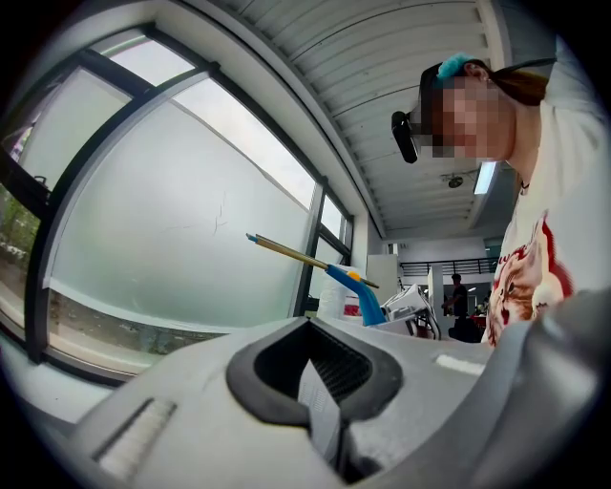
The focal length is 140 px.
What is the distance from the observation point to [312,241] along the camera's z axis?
139.2 centimetres

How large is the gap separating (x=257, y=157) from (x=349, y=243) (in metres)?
1.68

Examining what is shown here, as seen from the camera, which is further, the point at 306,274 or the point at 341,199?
the point at 341,199

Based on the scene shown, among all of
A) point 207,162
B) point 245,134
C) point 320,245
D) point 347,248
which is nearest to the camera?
point 207,162

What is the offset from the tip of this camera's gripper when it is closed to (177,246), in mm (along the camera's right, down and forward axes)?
(-690, -43, 495)

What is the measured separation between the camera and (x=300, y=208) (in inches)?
56.00

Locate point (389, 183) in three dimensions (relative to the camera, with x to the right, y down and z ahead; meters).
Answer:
(1.221, -0.910, 1.881)

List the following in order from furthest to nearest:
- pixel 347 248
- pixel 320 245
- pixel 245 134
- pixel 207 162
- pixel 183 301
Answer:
pixel 347 248 → pixel 320 245 → pixel 245 134 → pixel 207 162 → pixel 183 301

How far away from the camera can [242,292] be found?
88.4cm

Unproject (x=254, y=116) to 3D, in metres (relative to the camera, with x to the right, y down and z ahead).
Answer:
(-0.485, -1.192, 1.020)

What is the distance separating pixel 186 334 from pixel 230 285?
1.333ft

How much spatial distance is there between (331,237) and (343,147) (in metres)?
1.04

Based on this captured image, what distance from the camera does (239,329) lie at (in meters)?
0.83

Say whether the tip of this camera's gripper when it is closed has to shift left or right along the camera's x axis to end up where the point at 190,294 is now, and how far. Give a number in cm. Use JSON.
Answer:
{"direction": "left", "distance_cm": 64.1}

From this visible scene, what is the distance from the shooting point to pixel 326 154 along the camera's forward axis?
1.41 m

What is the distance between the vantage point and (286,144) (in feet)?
4.26

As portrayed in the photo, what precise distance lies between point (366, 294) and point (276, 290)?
3.389 feet

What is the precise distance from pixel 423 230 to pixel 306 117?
9.725 feet

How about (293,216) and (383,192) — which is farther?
(383,192)

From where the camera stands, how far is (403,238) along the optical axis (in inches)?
107.98

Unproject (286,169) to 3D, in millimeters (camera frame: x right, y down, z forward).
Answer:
(-203, -762, 1349)

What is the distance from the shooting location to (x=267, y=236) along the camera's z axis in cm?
109.0

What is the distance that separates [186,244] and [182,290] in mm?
247

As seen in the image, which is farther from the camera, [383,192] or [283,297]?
[383,192]

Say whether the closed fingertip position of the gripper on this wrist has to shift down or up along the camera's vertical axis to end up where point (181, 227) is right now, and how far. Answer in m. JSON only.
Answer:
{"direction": "up", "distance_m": 0.145}

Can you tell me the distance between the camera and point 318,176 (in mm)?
1681

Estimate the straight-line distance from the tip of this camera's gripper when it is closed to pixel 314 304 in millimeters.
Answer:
1339
